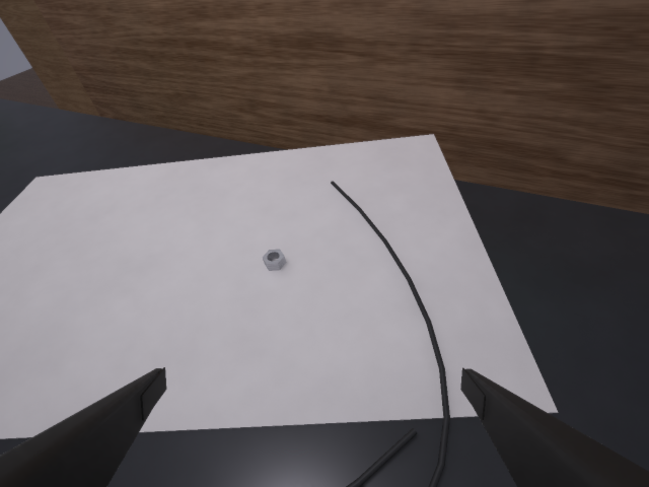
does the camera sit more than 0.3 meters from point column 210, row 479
no
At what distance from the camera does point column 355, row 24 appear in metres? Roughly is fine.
0.67 meters
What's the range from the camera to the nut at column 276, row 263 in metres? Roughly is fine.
0.35 meters
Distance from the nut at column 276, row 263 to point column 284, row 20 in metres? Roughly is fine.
0.60 meters
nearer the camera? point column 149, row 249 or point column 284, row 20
point column 149, row 249
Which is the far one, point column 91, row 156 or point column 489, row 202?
point column 91, row 156
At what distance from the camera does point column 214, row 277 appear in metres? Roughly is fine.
0.36 meters
